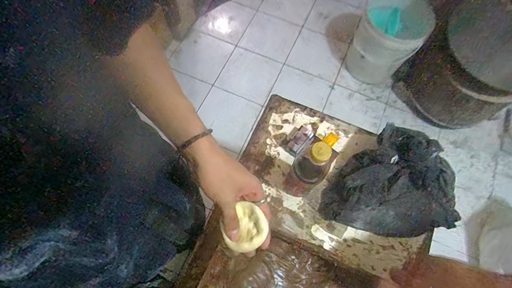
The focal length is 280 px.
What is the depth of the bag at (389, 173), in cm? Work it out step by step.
Opposite edges: (318, 212), (458, 213)
Physical span ≈ 26.5 cm
Span in the image = √((458 − 318)² + (213 − 212)²) = 140 px
Distance from the camera = focal length × physical span / span in the image = 280 × 26.5 / 140 = 53.0 cm
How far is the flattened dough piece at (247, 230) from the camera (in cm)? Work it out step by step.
Opposite edges: (244, 200), (244, 253)
Physical span ≈ 7.0 cm
Span in the image = 253 − 200 = 53 px
Distance from the camera = focal length × physical span / span in the image = 280 × 7.0 / 53 = 37.0 cm
